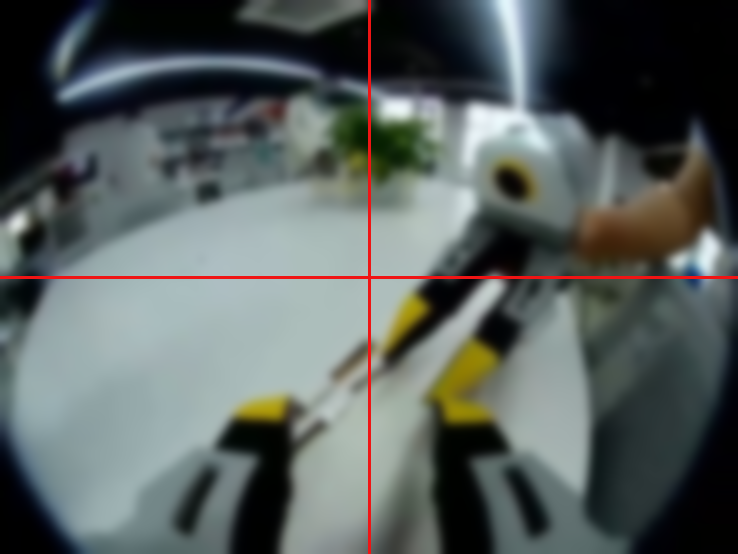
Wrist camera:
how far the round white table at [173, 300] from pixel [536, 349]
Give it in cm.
about 47.2 cm
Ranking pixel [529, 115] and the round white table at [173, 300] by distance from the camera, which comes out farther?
pixel [529, 115]
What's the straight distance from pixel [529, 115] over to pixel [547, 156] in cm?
about 582.8 cm
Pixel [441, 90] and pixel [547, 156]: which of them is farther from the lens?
pixel [441, 90]
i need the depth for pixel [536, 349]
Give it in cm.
about 22.8 cm
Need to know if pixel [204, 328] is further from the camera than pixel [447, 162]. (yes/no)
no
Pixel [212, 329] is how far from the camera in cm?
about 22.7 cm
